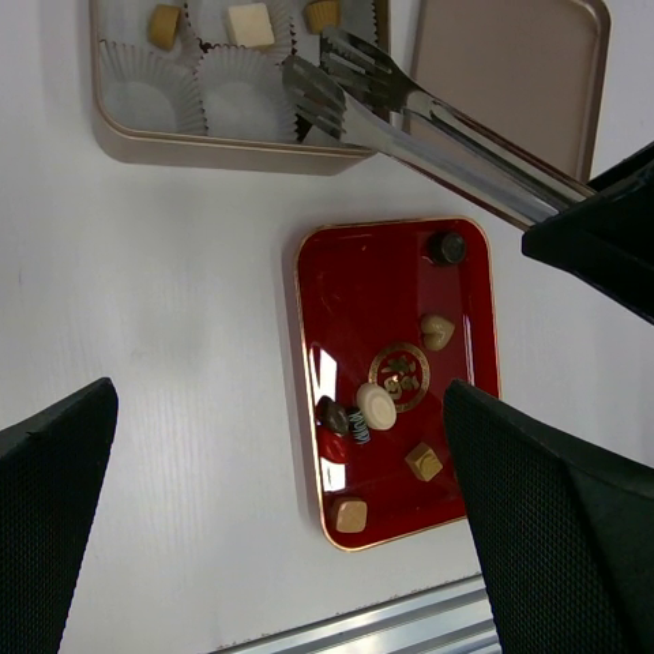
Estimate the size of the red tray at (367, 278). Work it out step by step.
Actual size ≈ 24.0 cm
Edge pixels: (388, 224), (418, 530)
Size in pixels = √((418 - 388)² + (530 - 224)²) = 307 px
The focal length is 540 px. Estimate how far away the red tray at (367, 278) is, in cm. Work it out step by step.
Distance from the camera = focal length × actual size / size in pixels = 540 × 24.0 / 307 = 42.2 cm
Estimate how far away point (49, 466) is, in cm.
10.7
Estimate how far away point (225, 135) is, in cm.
36.3
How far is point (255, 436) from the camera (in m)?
0.385
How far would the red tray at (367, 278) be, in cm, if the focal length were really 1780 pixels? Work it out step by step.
Distance from the camera = focal length × actual size / size in pixels = 1780 × 24.0 / 307 = 139.2 cm
